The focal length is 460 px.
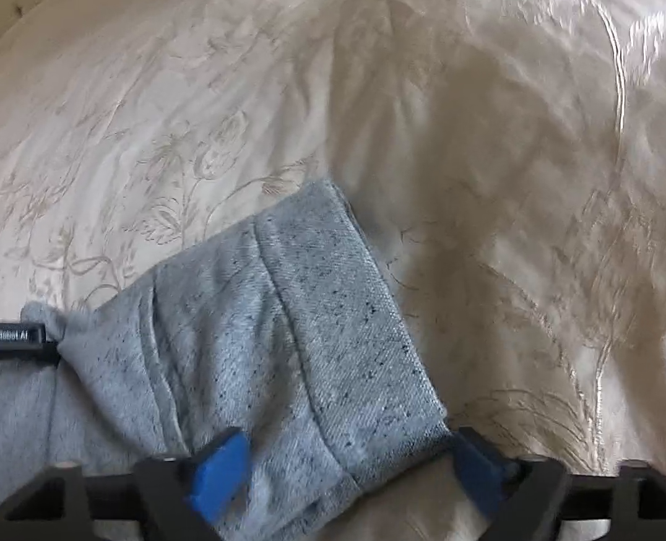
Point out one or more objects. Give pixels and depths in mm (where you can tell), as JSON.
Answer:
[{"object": "bed", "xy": [588, 164], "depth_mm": 157}, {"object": "pants", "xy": [278, 350]}]

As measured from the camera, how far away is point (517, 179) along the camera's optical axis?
17.2 centimetres

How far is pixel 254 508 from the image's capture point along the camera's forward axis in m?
0.134

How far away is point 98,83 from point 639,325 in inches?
23.65

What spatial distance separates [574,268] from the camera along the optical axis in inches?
5.83

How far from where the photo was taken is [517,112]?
180 mm

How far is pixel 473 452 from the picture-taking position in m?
0.103

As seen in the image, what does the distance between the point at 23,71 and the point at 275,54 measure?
0.824 m

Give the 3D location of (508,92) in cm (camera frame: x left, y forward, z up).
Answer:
(-7.7, 18.6, 8.2)

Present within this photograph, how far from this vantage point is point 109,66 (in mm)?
509

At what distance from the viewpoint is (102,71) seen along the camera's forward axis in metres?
0.510

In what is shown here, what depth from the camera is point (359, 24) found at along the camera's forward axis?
0.289m

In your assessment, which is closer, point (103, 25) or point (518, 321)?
point (518, 321)

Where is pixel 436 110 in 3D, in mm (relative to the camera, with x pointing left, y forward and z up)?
(-49, 211, 79)

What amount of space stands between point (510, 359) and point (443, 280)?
1.73 inches

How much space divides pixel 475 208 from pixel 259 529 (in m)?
0.146

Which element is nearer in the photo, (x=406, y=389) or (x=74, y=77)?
(x=406, y=389)

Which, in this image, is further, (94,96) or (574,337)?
(94,96)
